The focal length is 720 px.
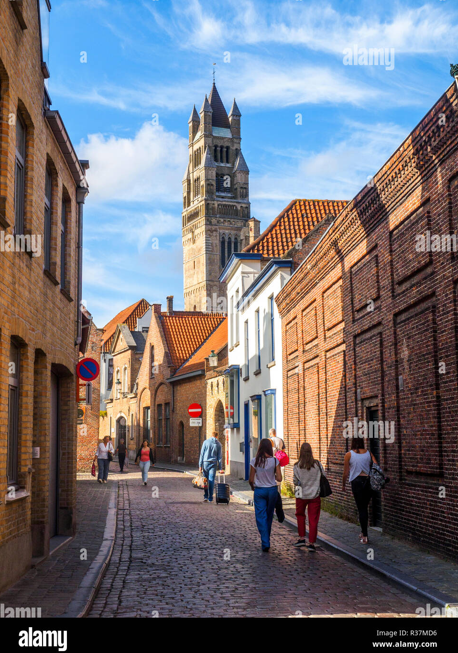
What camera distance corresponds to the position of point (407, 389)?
11010 millimetres

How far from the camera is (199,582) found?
8460 millimetres

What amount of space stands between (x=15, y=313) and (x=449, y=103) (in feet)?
18.7

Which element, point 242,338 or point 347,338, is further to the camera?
point 242,338

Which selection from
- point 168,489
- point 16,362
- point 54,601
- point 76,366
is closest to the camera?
point 54,601

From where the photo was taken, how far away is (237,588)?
26.3ft

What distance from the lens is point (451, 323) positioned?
923 cm

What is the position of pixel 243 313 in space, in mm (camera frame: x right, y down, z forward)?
(552, -496, 28299)

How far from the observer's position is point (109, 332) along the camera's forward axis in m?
63.1

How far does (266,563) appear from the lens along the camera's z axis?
31.6 feet

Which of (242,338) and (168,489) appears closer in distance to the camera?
(168,489)

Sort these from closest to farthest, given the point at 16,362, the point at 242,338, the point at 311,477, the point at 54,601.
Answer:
the point at 54,601 < the point at 16,362 < the point at 311,477 < the point at 242,338

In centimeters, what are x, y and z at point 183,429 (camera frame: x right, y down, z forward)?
(-243, 548, 3842)

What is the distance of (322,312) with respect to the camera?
16.8 metres

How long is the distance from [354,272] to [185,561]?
21.9 feet

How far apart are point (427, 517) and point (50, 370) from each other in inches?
226

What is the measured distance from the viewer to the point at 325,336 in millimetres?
16613

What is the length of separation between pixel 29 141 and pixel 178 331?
34.1 meters

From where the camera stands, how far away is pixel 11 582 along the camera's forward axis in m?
7.95

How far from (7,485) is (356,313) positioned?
7.83m

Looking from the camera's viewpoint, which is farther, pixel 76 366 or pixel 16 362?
pixel 76 366

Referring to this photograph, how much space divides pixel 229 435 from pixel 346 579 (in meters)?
21.7

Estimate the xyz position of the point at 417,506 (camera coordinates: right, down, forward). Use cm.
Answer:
(270, 258, 1033)
